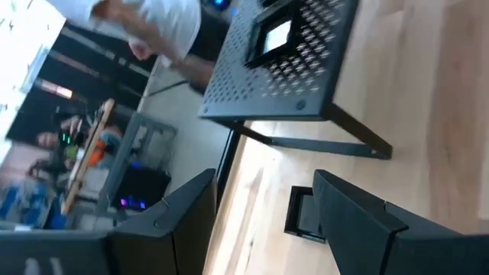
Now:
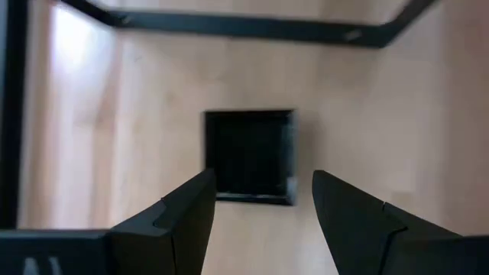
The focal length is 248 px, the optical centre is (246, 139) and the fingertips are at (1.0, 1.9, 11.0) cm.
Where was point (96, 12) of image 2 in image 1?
[262, 137]
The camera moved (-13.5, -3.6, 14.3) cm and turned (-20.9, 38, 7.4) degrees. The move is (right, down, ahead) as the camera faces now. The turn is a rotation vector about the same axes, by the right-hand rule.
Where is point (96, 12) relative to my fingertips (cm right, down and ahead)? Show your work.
Same point in image 1: (262, 137)
Lens distortion: small
With the camera's turn undone = (262, 137) rotated by (20.9, -38, -7.4) degrees = (60, 38)
Parallax in x = 60 - 96 = -36 px
Pixels from centre = 60 - 246 = -186 px
Depth = (focal length * move right - pixels from centre * move ahead) / parallax = (248 * (-13.5) - (-186) * 14.3) / (-36) = (-3348 - (-2659.8)) / (-36) = -688.2 / (-36) = 19.1 cm
Right of the camera: about -11.6 cm
Down from the camera: about -9.9 cm
From the fingertips = (right, down, depth) - fingertips = (-11.6, -9.9, 19.1) - (1.0, 1.9, 11.0) = (-12.6, -11.8, 8.1) cm
Between the fingers? no
